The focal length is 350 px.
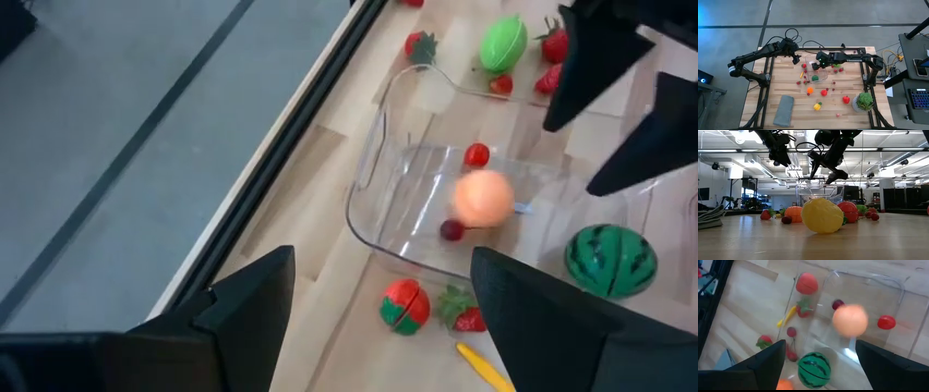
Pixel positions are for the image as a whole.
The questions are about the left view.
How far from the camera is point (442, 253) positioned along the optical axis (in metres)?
0.34

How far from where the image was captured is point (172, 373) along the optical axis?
4.6cm

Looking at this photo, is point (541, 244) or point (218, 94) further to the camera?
point (218, 94)

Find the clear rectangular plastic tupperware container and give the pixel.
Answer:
(384, 185)

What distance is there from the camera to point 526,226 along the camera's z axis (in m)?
0.34

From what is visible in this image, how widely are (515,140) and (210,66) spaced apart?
1.64 meters

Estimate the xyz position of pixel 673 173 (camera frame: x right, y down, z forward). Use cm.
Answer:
(32.0, -2.6, 34.8)

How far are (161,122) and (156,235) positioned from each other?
1.783 feet

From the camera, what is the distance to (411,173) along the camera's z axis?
1.254 feet

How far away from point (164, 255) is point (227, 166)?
0.41 metres

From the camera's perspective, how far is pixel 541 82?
0.40 metres

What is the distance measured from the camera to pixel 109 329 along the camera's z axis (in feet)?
4.04

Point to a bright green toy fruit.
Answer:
[504,42]

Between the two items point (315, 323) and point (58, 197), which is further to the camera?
point (58, 197)

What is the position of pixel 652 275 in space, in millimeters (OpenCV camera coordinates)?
(232, 58, 269)

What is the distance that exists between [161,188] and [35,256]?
0.56 m

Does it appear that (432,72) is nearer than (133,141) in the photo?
Yes

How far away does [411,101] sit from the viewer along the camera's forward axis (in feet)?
1.37

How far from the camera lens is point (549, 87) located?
1.279 feet
